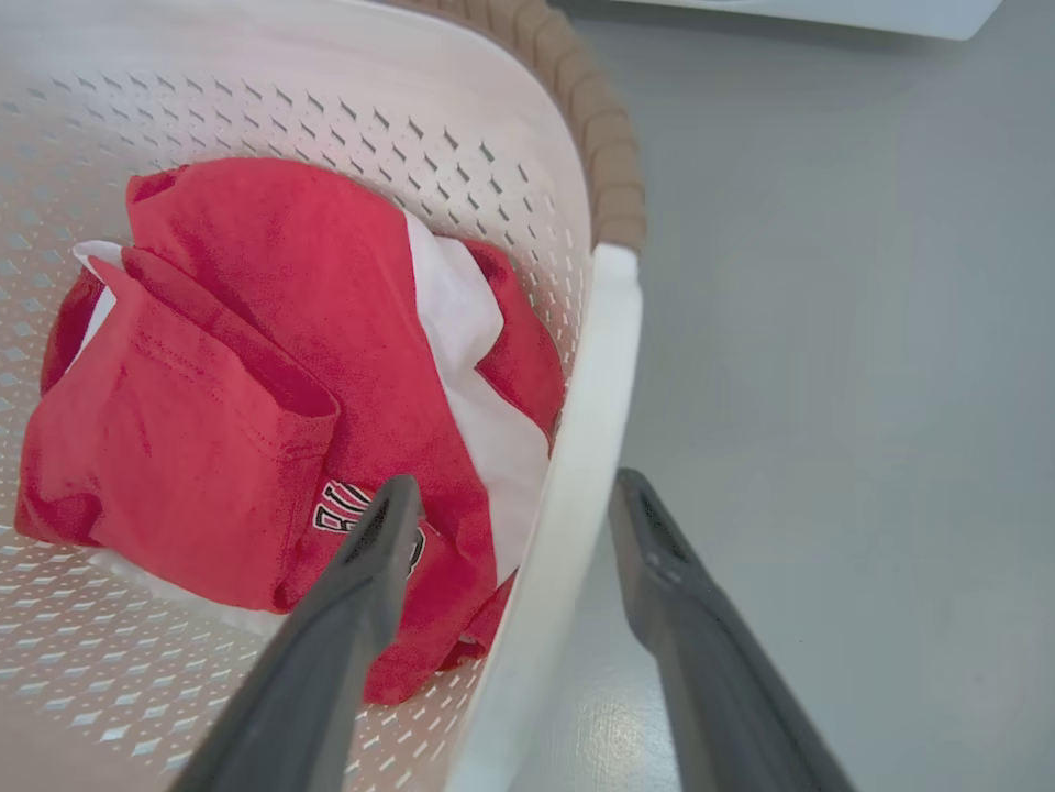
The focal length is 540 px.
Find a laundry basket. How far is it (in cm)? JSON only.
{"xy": [18, 678], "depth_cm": 19.0}
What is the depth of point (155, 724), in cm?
18.6
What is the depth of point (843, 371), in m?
0.238
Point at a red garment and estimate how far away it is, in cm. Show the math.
Location: (247, 397)
Endpoints: (214, 599), (402, 215)
Size in the image = sqrt((402 - 214)**2 + (599 - 215)**2) = 428 px
Actual size ~ 15.5 cm
Depth = focal length * actual size / size in the image = 540 * 15.5 / 428 = 19.6 cm
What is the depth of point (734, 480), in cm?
24.4
